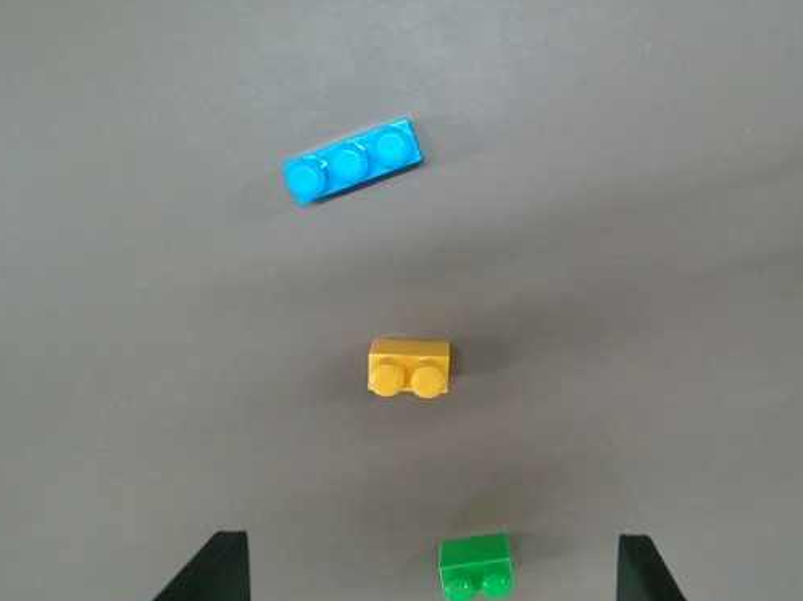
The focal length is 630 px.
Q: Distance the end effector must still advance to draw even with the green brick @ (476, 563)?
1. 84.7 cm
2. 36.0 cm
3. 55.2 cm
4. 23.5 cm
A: 2
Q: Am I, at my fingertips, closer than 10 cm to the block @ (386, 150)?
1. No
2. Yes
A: 1
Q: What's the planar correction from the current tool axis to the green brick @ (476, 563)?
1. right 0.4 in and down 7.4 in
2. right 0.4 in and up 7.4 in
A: 1
